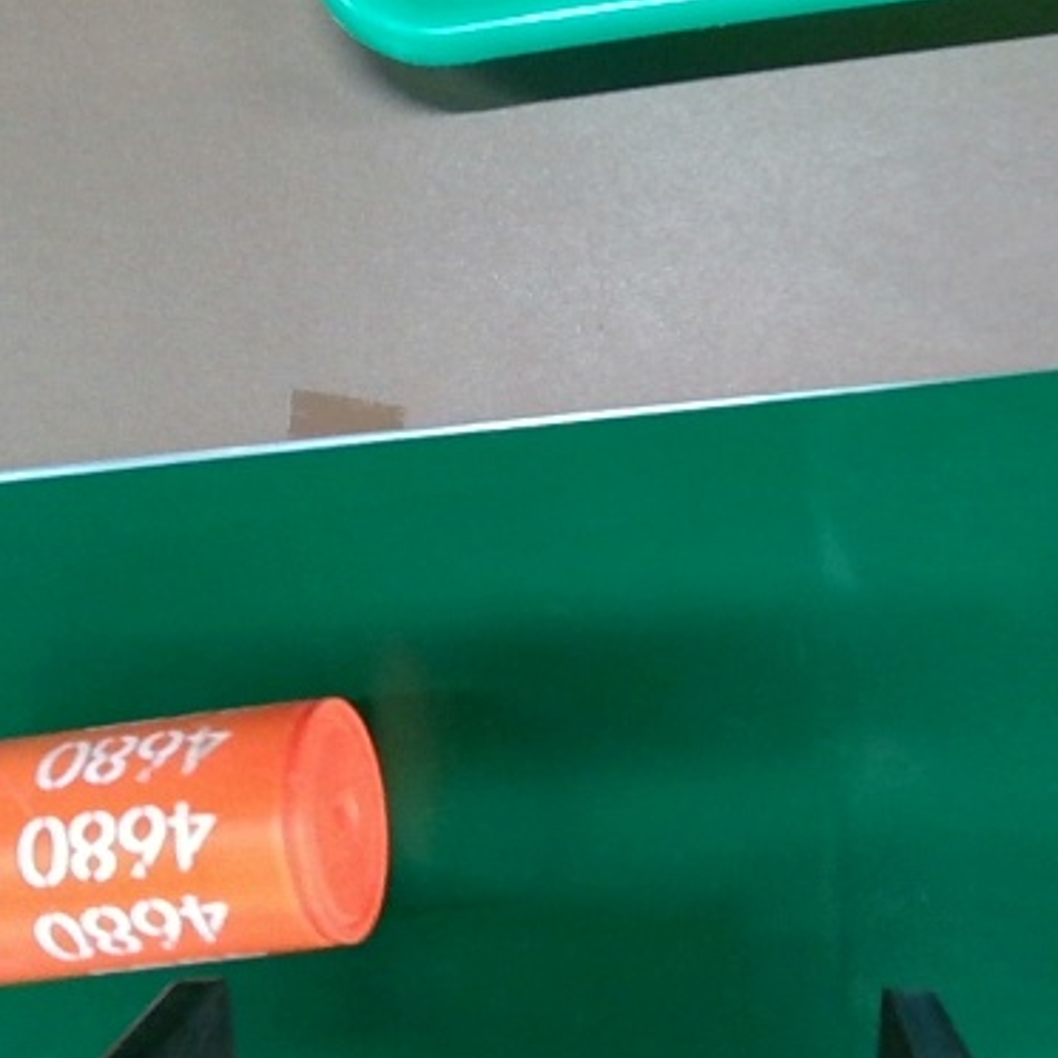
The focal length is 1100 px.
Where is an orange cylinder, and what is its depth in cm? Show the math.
Location: (211, 837)
Opposite edges: (110, 727), (137, 964)
Span in pixels = √((137 − 110)² + (964 − 727)²) = 239 px
Real span ≈ 4.0 cm
Depth = focal length × real span ÷ span in pixels = 1100 × 4.0 ÷ 239 = 18.4 cm
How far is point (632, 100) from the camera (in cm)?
26.8
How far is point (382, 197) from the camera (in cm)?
27.4
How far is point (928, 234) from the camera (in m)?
0.271
